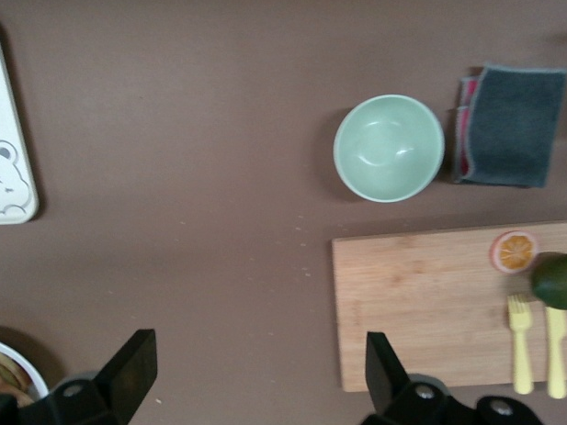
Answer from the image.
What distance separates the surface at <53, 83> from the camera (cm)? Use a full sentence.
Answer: Looking through the camera, the surface at <53, 83> is about 45.7 centimetres away.
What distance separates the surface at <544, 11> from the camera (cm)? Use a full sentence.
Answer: Looking through the camera, the surface at <544, 11> is about 40.2 centimetres away.
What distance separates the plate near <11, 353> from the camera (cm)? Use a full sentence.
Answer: Looking through the camera, the plate near <11, 353> is about 52.5 centimetres away.
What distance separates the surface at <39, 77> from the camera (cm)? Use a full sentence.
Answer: Looking through the camera, the surface at <39, 77> is about 45.6 centimetres away.
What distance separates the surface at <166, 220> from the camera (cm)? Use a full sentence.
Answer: Looking through the camera, the surface at <166, 220> is about 49.3 centimetres away.
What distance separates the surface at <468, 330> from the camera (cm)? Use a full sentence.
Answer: Looking through the camera, the surface at <468, 330> is about 49.2 centimetres away.
